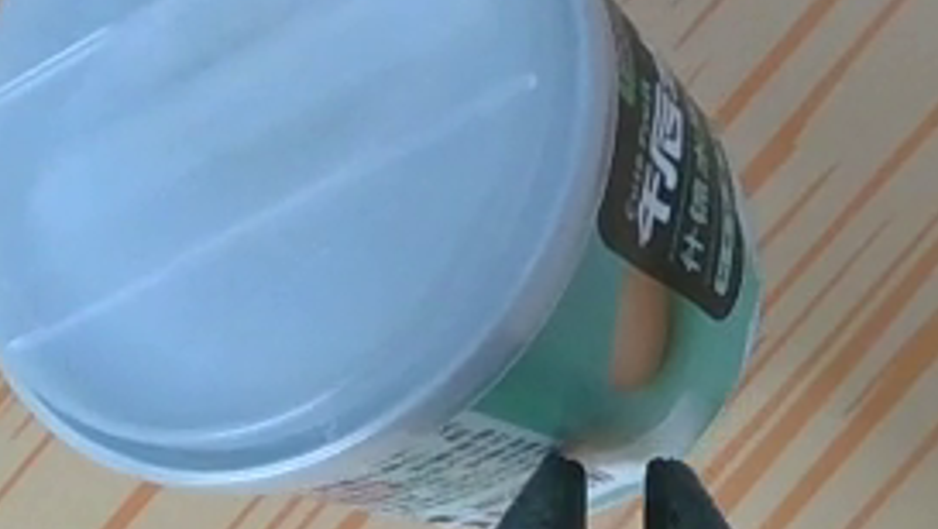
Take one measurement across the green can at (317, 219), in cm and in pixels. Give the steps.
Physical size ≈ 5.8 cm
Edges: (42, 419), (613, 6)
Size in the image = √((613 - 42)² + (419 - 6)²) = 705 px
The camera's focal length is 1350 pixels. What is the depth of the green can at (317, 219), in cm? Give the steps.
Distance = focal length · physical size / size in the image = 1350 · 5.8 / 705 = 11.1 cm
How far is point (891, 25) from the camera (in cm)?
17.6
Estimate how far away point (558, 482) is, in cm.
13.0
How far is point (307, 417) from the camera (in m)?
0.107
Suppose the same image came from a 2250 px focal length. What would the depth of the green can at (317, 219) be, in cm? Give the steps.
Distance = focal length · physical size / size in the image = 2250 · 5.8 / 705 = 18.5 cm
